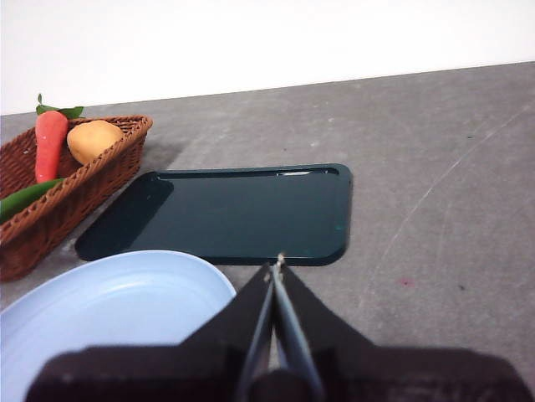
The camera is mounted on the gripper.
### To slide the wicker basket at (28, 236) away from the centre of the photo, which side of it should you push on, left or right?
right

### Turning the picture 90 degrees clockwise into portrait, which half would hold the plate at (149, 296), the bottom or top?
top

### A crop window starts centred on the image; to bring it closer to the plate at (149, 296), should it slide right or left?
left

